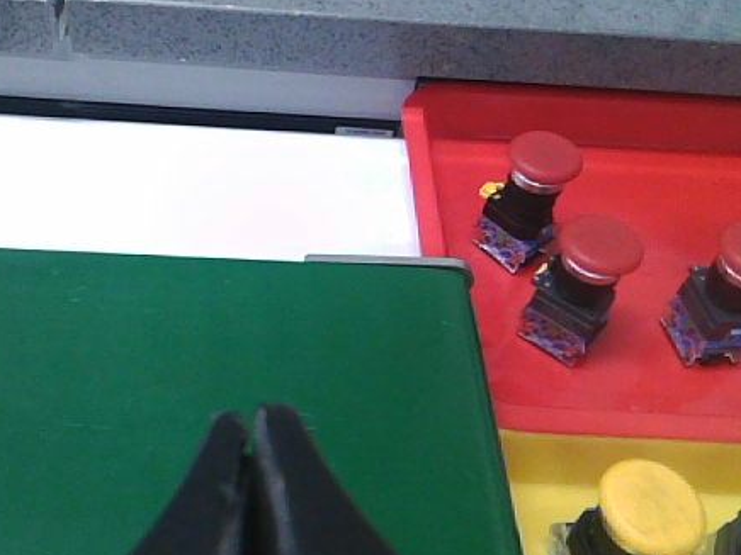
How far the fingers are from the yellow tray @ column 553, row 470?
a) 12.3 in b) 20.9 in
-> a
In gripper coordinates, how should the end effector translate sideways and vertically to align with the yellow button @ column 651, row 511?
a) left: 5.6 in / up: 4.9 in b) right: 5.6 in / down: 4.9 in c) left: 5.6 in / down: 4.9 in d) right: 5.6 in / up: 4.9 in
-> b
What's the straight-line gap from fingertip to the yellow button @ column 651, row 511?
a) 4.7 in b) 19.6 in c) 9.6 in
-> c
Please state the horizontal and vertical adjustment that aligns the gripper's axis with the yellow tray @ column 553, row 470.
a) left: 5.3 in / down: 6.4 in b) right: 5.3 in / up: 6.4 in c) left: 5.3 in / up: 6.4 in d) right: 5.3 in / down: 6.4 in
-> d
